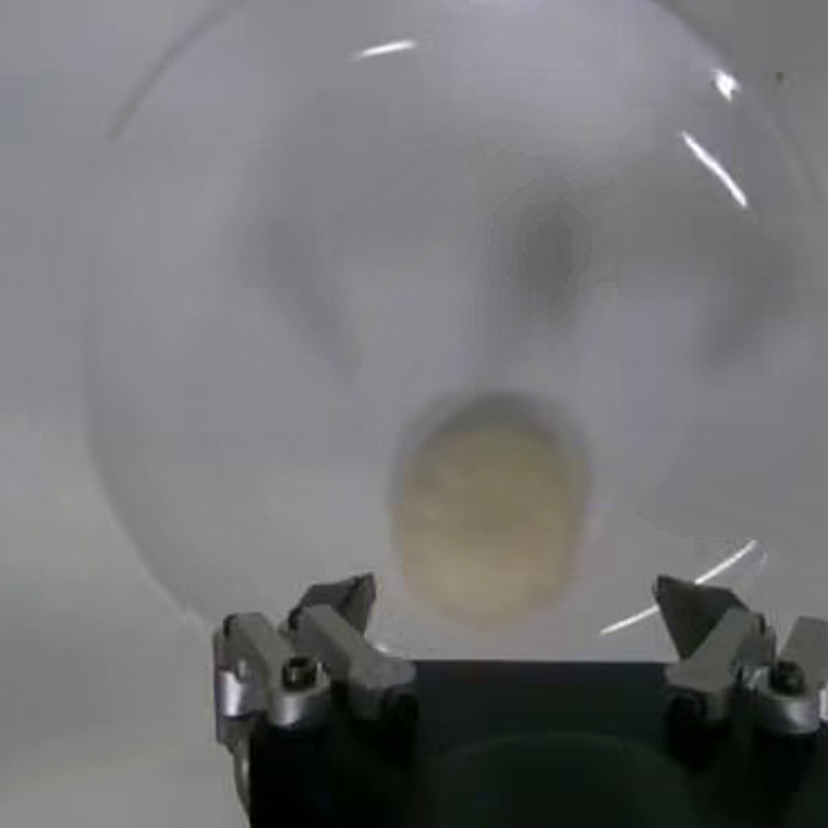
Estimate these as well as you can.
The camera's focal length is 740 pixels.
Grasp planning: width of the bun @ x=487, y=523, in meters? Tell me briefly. The estimated width of the bun @ x=487, y=523 is 0.082m.
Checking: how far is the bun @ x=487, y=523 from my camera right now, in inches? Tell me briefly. The estimated depth of the bun @ x=487, y=523 from the camera is 12.8in.
